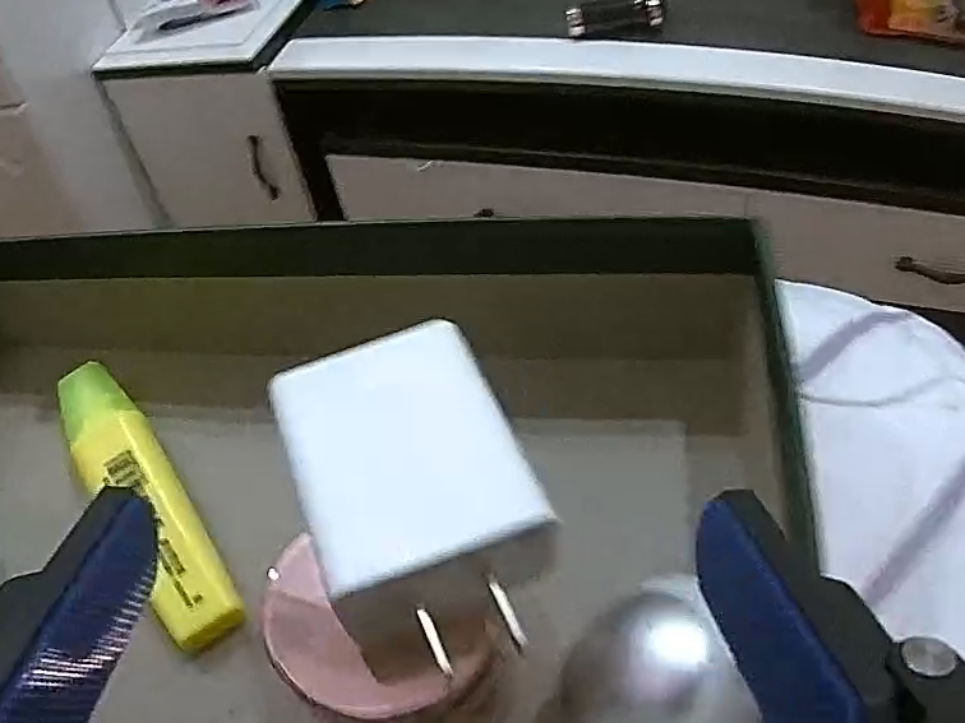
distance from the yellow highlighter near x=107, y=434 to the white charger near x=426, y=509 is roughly 5.2 inches
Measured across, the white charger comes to 1.5 inches.
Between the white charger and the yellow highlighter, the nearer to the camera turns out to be the white charger.
